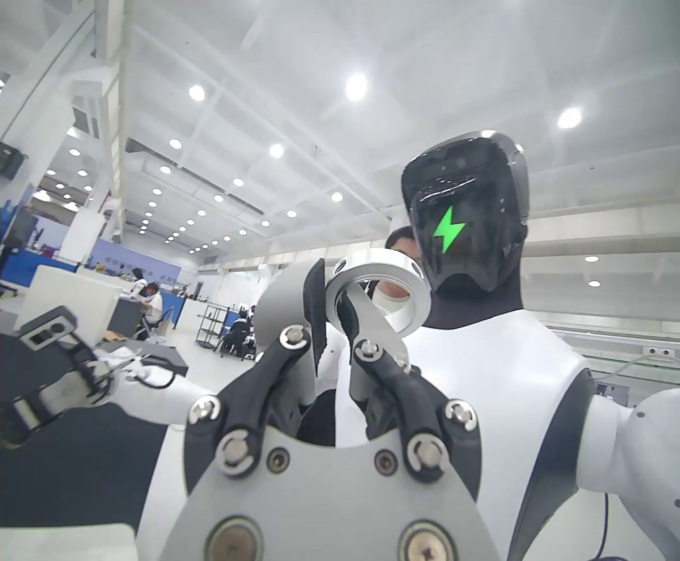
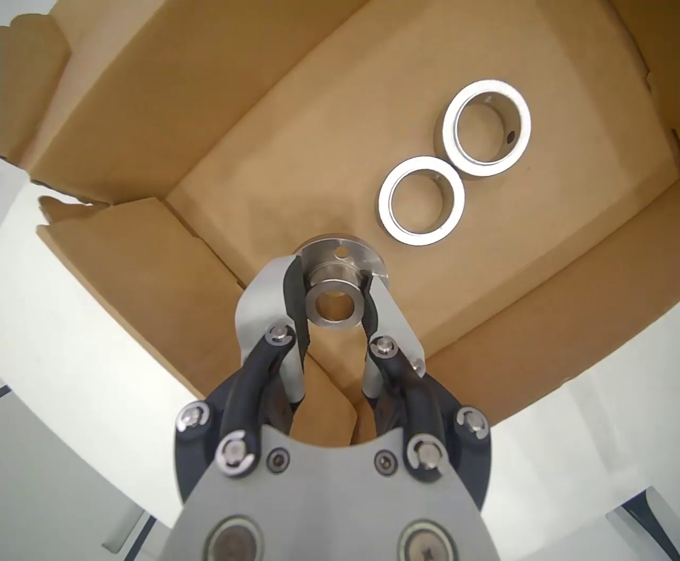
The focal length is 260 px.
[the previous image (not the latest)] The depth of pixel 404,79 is 3.5m.
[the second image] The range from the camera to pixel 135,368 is 0.2m.
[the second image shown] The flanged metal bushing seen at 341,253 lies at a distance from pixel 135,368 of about 0.2m.
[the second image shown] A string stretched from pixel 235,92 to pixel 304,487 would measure 0.2m.
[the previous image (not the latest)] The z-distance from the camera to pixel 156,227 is 7.1m.
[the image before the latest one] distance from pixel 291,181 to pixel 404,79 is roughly 3.1m
